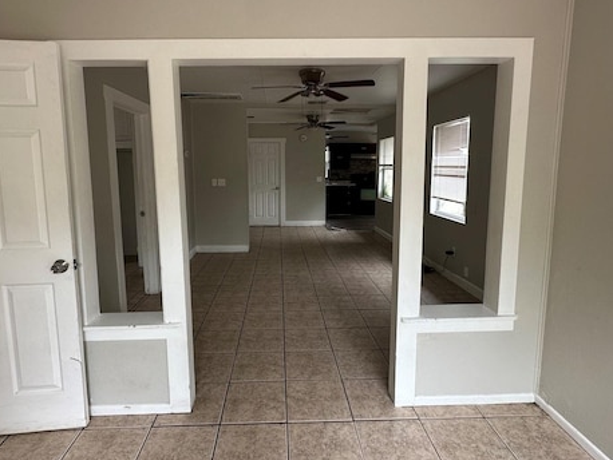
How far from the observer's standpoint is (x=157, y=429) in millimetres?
1941

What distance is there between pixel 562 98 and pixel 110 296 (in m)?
3.49

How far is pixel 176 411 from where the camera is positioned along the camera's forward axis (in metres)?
2.06

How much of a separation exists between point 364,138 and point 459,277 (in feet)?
24.8

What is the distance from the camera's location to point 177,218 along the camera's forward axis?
1858 mm

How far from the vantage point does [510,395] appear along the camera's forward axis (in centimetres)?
224

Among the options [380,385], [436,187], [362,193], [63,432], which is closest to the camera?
[63,432]

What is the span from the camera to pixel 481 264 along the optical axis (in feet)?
12.4

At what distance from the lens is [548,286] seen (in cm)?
209

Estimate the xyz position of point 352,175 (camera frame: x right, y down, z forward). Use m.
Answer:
(1.45, -1.82, 11.24)

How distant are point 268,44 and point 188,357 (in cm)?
180

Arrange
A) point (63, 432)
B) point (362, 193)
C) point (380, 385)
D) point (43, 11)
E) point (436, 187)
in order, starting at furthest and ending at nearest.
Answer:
point (362, 193)
point (436, 187)
point (380, 385)
point (63, 432)
point (43, 11)

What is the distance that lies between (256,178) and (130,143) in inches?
157

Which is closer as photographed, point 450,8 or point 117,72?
point 450,8

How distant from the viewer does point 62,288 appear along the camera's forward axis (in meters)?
1.76

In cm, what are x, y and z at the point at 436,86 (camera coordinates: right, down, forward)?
(165, -186, 439)

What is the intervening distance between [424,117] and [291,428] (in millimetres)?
1855

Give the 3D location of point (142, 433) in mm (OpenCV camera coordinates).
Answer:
(-901, 1098, 1910)

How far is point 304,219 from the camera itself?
836 cm

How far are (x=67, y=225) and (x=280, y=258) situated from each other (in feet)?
12.5

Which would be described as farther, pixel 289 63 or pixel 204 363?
pixel 204 363

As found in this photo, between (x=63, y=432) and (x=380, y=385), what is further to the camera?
(x=380, y=385)

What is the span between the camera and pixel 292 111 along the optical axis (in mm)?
6366
